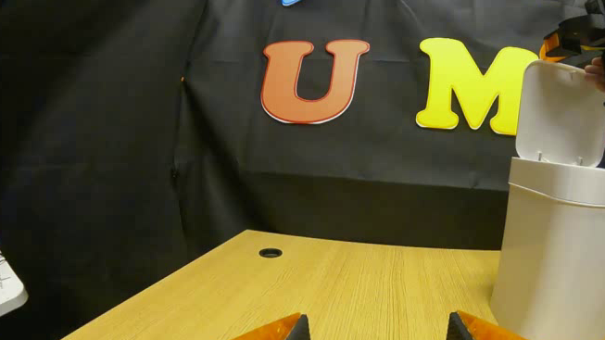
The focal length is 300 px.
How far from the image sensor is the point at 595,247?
7.11 inches

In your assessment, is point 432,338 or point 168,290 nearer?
point 432,338

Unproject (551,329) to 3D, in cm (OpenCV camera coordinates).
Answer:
(27.4, 20.9, 20.0)

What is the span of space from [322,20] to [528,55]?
0.59 m

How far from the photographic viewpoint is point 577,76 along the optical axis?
289 mm

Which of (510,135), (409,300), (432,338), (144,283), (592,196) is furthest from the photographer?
(144,283)

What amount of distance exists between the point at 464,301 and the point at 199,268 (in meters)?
0.49

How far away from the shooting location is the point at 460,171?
0.64m

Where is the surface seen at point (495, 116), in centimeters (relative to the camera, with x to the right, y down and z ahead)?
(47.5, -17.2, 62.7)

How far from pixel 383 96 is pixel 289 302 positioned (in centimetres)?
57.0

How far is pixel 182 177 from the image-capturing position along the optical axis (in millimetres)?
820

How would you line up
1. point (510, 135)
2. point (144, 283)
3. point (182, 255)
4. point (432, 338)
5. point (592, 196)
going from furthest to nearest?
point (182, 255)
point (144, 283)
point (510, 135)
point (432, 338)
point (592, 196)

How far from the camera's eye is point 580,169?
189 millimetres

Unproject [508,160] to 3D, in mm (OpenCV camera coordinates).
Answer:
(508, -40, 613)

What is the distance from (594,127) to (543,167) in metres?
0.21

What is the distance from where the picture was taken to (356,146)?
713 millimetres

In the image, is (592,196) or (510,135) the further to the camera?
(510,135)

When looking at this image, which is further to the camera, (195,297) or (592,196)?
(195,297)

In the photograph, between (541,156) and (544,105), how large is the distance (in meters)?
0.09

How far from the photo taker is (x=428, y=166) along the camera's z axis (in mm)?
664

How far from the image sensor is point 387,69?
70.3 cm

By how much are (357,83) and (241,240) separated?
52.5 cm

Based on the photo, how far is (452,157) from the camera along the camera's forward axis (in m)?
0.65
